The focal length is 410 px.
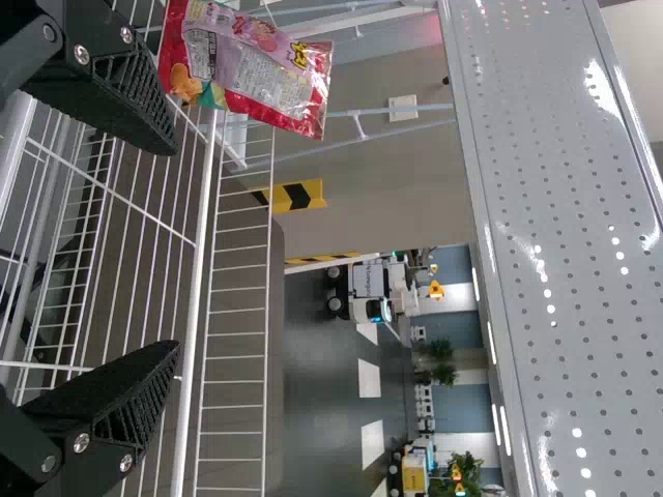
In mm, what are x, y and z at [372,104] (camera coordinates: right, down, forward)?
(158, -622, 1780)

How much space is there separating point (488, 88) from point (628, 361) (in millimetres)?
342

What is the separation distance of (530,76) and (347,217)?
1.363m

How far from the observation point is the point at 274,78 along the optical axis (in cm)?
51.5

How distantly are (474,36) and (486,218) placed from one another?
26.6 centimetres

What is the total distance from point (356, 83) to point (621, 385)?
1.725 m

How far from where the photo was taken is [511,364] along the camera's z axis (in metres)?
0.395

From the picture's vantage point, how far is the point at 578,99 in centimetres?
47.6

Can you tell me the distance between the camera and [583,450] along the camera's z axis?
0.360m

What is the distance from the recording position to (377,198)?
1691 millimetres

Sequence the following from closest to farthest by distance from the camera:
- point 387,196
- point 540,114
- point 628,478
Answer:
point 628,478 → point 540,114 → point 387,196

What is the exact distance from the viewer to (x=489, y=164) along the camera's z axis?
472mm

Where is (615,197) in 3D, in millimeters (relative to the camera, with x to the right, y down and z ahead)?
(297, -52, 429)

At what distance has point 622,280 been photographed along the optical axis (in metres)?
0.400

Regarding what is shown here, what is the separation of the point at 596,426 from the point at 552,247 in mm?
172

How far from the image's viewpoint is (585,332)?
0.391 meters

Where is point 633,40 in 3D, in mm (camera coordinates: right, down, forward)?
(1151, -798, 1568)

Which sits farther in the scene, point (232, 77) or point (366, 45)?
point (366, 45)

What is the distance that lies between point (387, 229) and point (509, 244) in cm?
154.7

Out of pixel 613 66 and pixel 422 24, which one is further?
pixel 422 24

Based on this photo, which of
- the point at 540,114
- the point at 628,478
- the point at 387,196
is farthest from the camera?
the point at 387,196

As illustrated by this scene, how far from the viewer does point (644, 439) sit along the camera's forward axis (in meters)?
0.352
